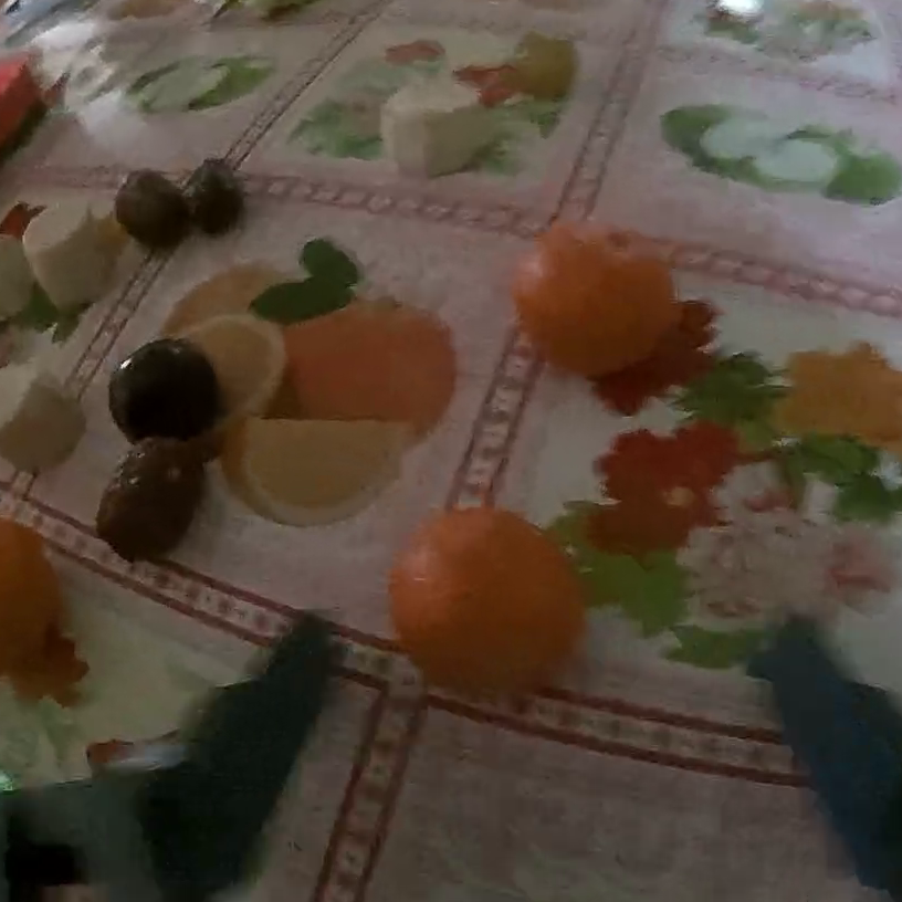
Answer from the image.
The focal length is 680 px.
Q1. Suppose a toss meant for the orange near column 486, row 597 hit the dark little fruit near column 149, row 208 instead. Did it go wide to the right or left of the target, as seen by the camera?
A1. left

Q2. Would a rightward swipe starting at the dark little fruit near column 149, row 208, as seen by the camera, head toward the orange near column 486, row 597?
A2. yes

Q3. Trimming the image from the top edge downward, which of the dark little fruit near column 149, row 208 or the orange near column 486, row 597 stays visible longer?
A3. the orange

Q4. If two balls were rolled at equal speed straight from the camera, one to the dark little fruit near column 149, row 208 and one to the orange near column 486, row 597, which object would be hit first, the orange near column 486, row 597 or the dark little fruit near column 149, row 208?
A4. the orange

